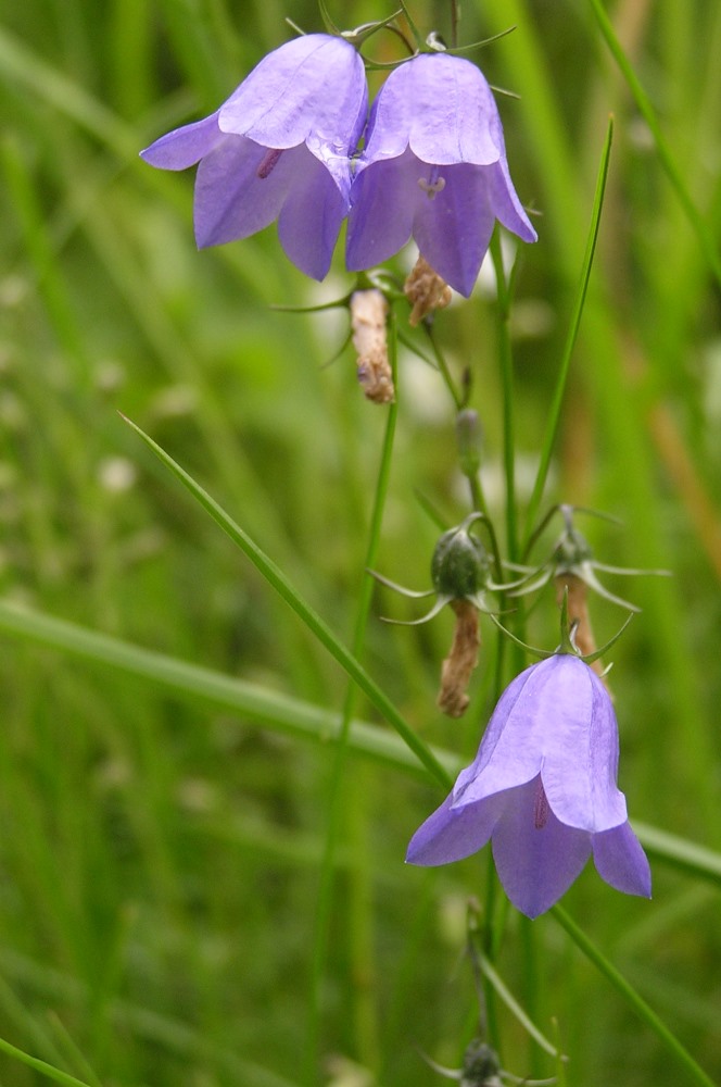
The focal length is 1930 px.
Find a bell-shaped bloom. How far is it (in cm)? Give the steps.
Pixel: (543, 792)
Opposite edges: (521, 912), (571, 656)
Apparent size = √((571 - 521)² + (912 - 656)²) = 261 px
True size ≈ 2.0 cm
Depth = focal length × true size / apparent size = 1930 × 2.0 / 261 = 14.8 cm
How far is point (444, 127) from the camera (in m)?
0.150
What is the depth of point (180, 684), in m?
0.177
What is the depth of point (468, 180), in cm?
15.4
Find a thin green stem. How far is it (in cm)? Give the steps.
Pixel: (568, 342)
Opposite edges: (526, 548), (610, 117)
Apparent size = √((610 - 526)² + (548 - 117)²) = 439 px
True size ≈ 3.5 cm
Depth = focal length × true size / apparent size = 1930 × 3.5 / 439 = 15.4 cm
